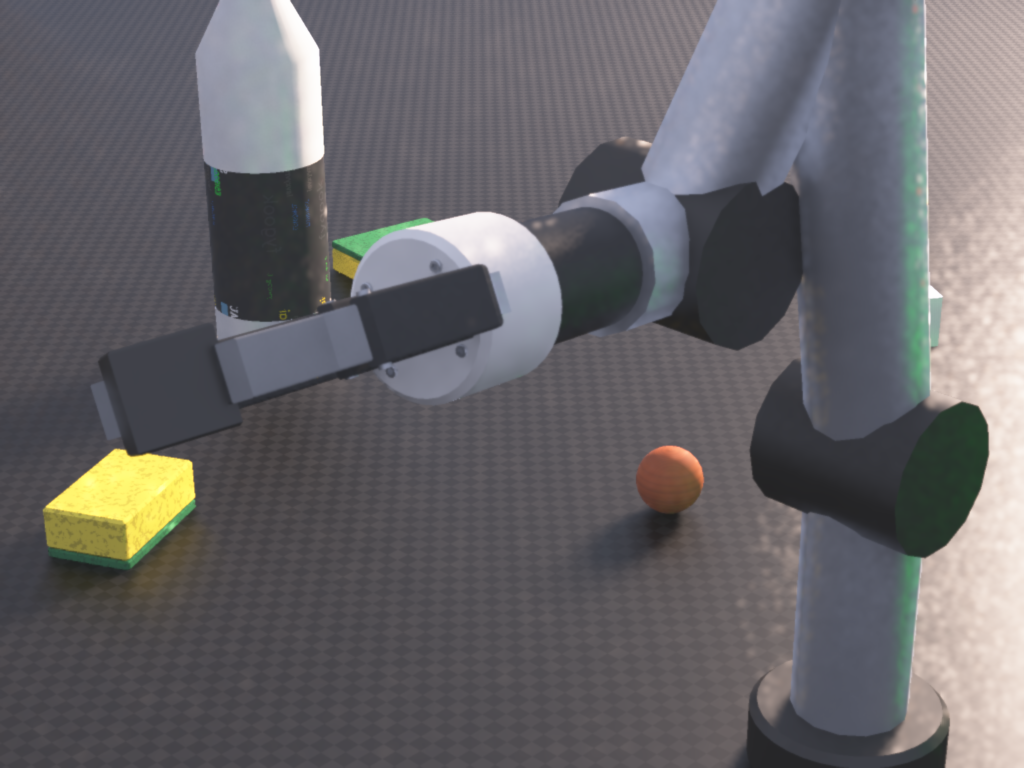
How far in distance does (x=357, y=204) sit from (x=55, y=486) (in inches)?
23.26

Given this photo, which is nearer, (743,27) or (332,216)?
(743,27)

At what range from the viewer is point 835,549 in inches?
34.58

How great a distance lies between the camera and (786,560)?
114.2 centimetres

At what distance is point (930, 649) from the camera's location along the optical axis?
1.050 meters

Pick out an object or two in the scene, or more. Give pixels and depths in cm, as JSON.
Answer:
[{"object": "sponge", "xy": [119, 509], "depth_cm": 113.5}, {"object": "cube", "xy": [167, 391], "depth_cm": 55.9}]

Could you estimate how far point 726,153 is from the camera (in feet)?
2.530

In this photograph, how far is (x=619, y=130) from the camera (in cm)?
196.8

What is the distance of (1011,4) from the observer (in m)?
2.480

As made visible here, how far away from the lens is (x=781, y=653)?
104.7 centimetres

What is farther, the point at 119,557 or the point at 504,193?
the point at 504,193

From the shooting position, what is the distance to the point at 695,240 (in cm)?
77.1

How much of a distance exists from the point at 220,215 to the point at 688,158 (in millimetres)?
656

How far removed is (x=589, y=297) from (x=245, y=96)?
25.94 inches

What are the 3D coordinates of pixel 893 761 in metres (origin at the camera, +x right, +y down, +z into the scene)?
(0.183, 0.181, 0.900)

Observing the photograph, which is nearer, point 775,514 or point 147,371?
point 147,371

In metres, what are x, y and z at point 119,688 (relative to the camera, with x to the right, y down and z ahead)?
(-0.213, 0.166, 1.020)

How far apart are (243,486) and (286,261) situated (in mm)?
210
